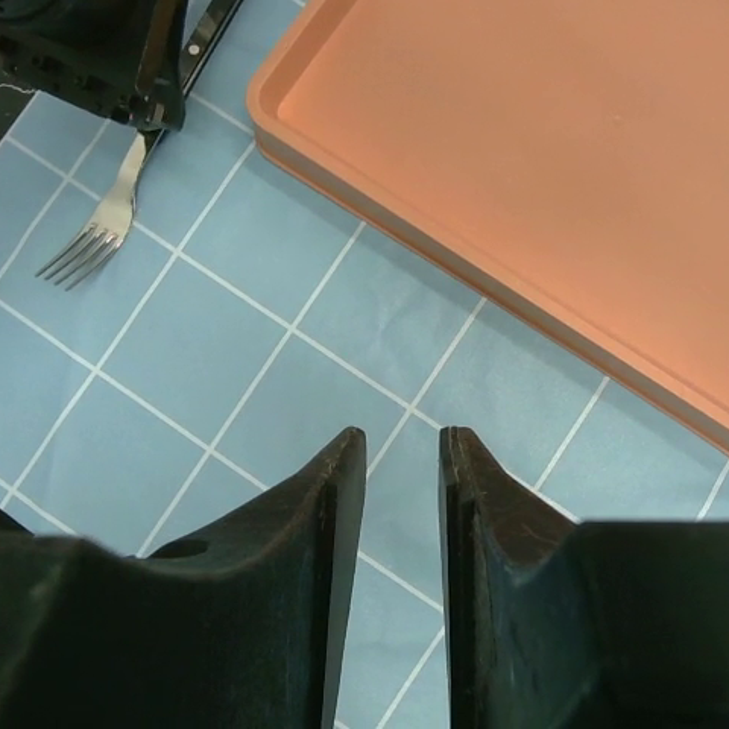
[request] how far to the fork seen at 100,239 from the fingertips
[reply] 28.6 cm
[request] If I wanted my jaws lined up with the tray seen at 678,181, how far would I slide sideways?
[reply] 14.6 cm right
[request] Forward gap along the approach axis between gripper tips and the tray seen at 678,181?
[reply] 20.4 cm
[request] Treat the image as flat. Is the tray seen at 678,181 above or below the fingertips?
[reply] above
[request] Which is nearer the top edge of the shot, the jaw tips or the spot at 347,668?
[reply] the jaw tips
